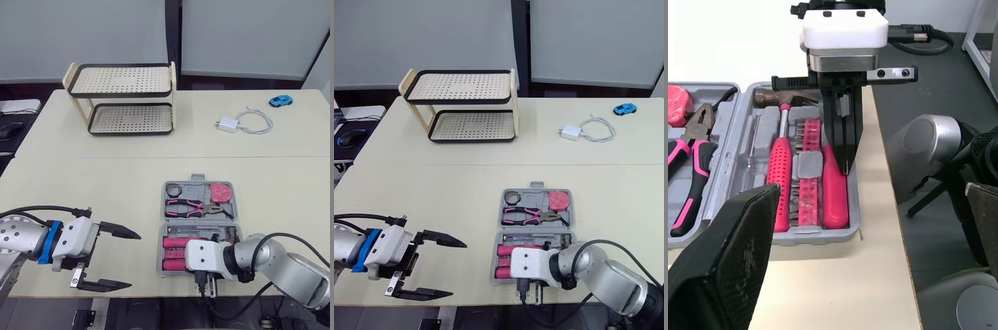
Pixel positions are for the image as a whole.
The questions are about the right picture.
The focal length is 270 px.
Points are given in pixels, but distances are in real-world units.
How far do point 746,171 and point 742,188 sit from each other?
18 millimetres

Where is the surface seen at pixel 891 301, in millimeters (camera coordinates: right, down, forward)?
(43, 100, 194)

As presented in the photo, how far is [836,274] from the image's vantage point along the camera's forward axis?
8.12 inches

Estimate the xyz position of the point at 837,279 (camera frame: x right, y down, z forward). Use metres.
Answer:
(0.003, 0.087, 0.204)

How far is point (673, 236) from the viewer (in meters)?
0.215

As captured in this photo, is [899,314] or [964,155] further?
[964,155]

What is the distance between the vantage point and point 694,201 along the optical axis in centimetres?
23.0

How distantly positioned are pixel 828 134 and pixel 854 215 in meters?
0.072

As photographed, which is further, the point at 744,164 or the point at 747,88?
the point at 747,88

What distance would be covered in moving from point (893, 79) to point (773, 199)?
159 millimetres

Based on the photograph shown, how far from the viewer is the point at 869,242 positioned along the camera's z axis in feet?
0.727

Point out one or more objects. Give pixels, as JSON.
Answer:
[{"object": "hammer", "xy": [776, 179]}]

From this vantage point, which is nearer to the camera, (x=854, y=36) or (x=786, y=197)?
(x=854, y=36)

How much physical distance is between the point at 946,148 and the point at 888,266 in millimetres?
214

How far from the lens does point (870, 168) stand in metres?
0.268

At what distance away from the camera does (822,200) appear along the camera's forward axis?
0.237 m

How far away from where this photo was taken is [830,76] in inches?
7.58

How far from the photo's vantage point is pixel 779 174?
0.245 meters
